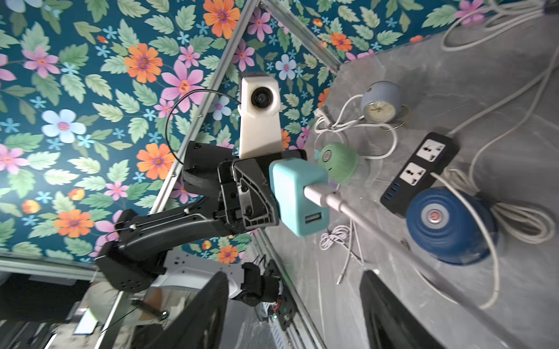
- To get to the black adapter near (x=435, y=151), must the mint green grinder move right or left in the picture?
- Right.
- hey, quick one: if someone slid the teal adapter near (x=293, y=173) over to the mint green grinder, would it be getting closer to the camera or farther from it?
- Farther.
- Could you check if the black adapter near (x=435, y=151) is to the left or right of the teal adapter near (x=293, y=173) in this image?
- Right.
- To narrow the gap to the teal adapter near (x=293, y=173), which vertical direction should the gripper move in the picture?
- Up.
- The teal adapter near (x=293, y=173) stays put while the black adapter near (x=435, y=151) is moved to it. Is that move closer to the camera or farther from the camera?
- Closer.
